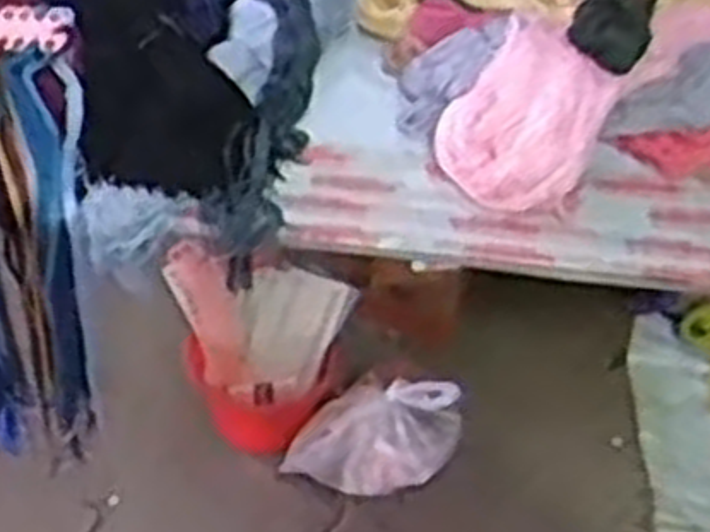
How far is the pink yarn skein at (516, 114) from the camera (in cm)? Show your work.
Edge pixels: (580, 52), (470, 199)
True span ≈ 17.0 cm
Apparent span = √((580 − 470)² + (199 − 52)²) = 184 px
Focal length ≈ 1320 px
Depth = focal length × true span ÷ apparent span = 1320 × 17.0 ÷ 184 = 122.0 cm
